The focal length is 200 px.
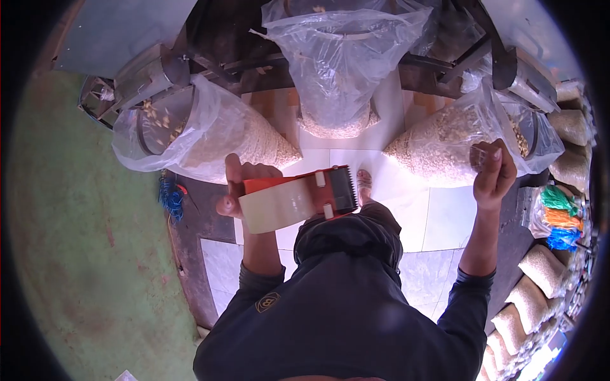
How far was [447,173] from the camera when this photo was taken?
69.3 cm

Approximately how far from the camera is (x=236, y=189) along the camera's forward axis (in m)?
0.278

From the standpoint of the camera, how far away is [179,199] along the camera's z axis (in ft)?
5.891

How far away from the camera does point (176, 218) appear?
1.849 m

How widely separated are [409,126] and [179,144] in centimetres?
153.9

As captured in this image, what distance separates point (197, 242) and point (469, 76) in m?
3.064

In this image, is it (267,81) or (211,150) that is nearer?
(211,150)

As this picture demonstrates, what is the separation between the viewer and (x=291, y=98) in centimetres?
140.6

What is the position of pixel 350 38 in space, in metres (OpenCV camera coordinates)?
(0.116, -0.407, 0.393)

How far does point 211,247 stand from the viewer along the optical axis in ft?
5.970

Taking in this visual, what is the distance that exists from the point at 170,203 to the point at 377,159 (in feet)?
6.992

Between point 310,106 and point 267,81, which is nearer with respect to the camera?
point 310,106

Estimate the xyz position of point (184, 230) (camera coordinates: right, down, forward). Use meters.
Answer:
(-1.395, 0.449, 1.882)

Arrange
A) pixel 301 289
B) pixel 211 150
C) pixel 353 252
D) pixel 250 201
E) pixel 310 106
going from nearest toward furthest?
pixel 250 201, pixel 301 289, pixel 353 252, pixel 211 150, pixel 310 106

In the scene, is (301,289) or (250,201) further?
(301,289)

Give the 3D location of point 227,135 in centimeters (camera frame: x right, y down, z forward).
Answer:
(-32.0, -22.4, 71.9)

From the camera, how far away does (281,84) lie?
1.488 meters

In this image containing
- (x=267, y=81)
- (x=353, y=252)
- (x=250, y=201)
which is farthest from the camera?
(x=267, y=81)

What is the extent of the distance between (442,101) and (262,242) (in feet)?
6.409

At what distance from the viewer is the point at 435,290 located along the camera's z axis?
1526 mm

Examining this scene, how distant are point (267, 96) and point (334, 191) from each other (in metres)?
1.514

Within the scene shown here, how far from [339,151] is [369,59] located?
3.210 feet

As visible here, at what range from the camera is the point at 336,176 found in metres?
0.234
